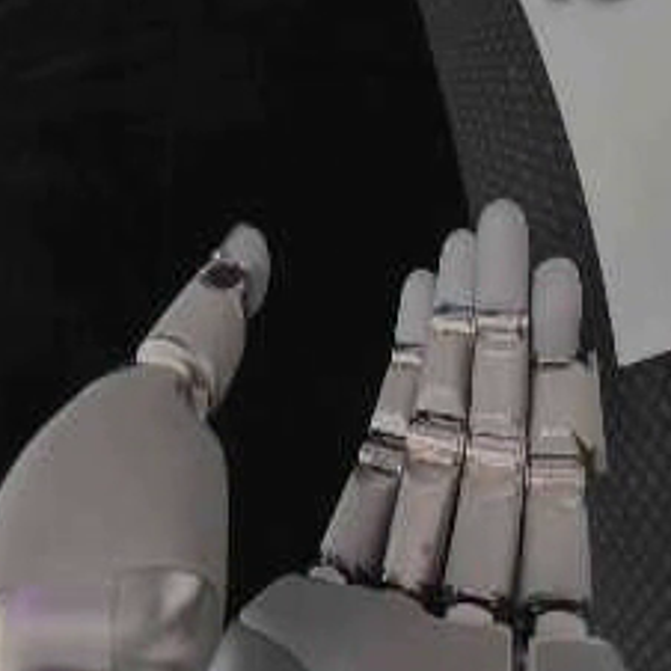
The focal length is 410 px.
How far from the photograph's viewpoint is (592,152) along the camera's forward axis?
165mm

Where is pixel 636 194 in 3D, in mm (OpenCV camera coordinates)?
(129, -48, 143)

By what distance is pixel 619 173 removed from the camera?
151 millimetres

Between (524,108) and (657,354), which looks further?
(524,108)

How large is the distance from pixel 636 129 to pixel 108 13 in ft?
3.27

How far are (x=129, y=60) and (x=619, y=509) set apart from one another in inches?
35.80

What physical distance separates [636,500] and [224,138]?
0.68m

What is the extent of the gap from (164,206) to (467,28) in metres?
0.50

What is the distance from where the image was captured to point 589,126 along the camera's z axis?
16.3cm

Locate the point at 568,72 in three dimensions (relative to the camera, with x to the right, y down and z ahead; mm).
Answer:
(118, -105, 170)

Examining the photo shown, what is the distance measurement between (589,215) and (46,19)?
110.8 cm

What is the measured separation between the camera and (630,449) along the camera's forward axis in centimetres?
15.9

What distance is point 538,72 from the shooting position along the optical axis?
20.2 centimetres

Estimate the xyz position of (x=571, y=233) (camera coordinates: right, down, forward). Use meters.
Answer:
(0.126, -0.044, 0.194)

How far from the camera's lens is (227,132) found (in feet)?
2.14

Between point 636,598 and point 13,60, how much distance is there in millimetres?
1176

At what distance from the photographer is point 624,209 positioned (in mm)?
151

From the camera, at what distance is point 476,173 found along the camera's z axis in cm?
28.8

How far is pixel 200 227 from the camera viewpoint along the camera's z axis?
0.60 m
